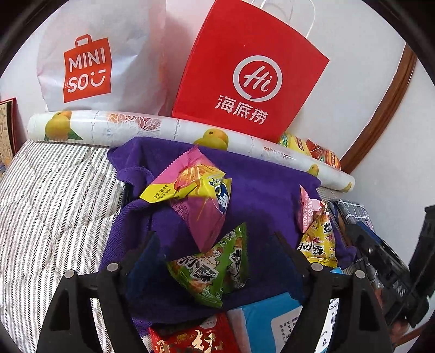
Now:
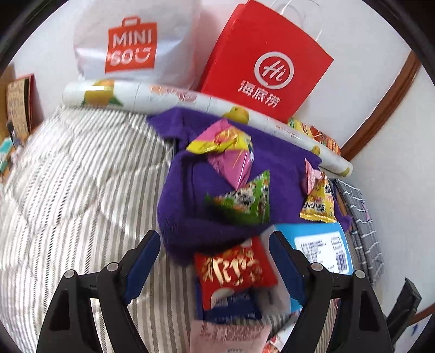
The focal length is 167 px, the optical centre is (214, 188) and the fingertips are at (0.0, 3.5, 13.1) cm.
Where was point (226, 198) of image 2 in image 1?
[183, 268]
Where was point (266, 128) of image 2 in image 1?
[251, 151]
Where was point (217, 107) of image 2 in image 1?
[186, 133]
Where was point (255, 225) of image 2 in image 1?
[218, 307]
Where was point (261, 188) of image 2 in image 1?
[231, 253]
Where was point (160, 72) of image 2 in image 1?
[119, 95]
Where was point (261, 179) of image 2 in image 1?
[232, 238]
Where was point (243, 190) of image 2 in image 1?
[204, 259]
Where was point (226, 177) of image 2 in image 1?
[190, 231]
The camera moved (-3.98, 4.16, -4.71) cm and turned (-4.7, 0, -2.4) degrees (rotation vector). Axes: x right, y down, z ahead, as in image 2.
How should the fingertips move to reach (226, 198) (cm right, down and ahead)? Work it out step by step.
Match in image 1: (183, 268)
Lens distortion: too large to triangulate
Estimated depth ≈ 17.3 cm
Right of the camera = (x − centre x) × depth ÷ focal length = (226 − 214) × 17.3 ÷ 167 = 1.2 cm
Down from the camera = (y − centre y) × depth ÷ focal length = (198 − 188) × 17.3 ÷ 167 = 1.0 cm
Offset = (right, down, depth) − fingertips = (1.2, 1.0, 17.3) − (0.0, 3.5, 13.1) = (1.2, -2.5, 4.2) cm
If I closed now, would that point be between the fingertips? no
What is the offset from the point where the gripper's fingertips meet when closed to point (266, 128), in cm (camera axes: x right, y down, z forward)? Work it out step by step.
Match in image 1: (251, 151)
Lens distortion: too large to triangulate
Estimated depth ≈ 30.8 cm
Right of the camera ≈ 10.3 cm
Down from the camera ≈ -12.1 cm
Offset = (right, down, depth) − fingertips = (10.3, -12.1, 30.8) − (0.0, 3.5, 13.1) = (10.3, -15.6, 17.7) cm
If I closed now, would that point be between the fingertips? no
